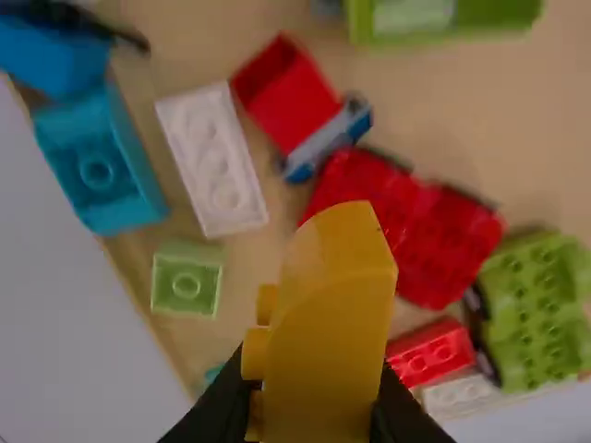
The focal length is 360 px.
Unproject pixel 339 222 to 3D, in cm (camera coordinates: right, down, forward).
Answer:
(0.7, 0.0, 7.5)

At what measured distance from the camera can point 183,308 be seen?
0.608ft

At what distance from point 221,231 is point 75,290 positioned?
0.329ft

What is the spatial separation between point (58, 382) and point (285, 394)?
23.8 cm

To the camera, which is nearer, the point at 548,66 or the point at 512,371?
the point at 548,66

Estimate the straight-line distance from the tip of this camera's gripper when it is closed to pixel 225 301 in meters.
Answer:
0.12

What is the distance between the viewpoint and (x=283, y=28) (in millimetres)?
155

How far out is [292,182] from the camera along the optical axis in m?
0.17

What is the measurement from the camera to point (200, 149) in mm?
162

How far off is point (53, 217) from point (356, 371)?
190 millimetres

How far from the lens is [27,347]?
0.720ft

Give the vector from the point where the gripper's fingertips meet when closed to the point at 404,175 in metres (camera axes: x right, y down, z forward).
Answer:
(0.044, -0.056, 0.063)

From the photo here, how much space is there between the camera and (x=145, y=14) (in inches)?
5.92

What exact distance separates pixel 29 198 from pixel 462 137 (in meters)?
0.22

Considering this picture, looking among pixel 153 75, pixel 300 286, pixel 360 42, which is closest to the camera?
pixel 300 286

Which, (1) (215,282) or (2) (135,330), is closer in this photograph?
(1) (215,282)

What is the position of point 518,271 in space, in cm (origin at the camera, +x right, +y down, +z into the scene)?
(11.1, 2.4, 18.5)

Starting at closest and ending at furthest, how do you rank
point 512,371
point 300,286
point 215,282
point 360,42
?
point 300,286 < point 360,42 < point 215,282 < point 512,371

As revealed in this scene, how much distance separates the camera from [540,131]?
180mm

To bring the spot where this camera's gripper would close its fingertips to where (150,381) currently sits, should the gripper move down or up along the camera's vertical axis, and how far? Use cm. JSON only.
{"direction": "down", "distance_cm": 6.8}

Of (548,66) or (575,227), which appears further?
(575,227)

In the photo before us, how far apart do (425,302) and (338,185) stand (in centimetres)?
7.6

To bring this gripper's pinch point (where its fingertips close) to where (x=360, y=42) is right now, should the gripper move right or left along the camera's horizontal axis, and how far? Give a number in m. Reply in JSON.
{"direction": "right", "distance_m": 0.019}

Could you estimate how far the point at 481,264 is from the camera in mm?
176

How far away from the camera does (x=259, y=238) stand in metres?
0.19

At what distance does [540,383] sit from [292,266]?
0.709 feet

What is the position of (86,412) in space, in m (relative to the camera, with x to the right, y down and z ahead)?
(-0.148, 0.127, 0.242)
